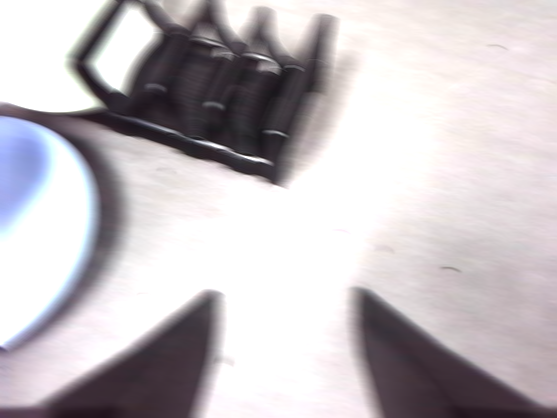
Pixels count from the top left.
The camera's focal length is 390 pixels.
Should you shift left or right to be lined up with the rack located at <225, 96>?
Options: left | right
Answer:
left
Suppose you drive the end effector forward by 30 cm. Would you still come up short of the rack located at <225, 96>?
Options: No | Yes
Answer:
No
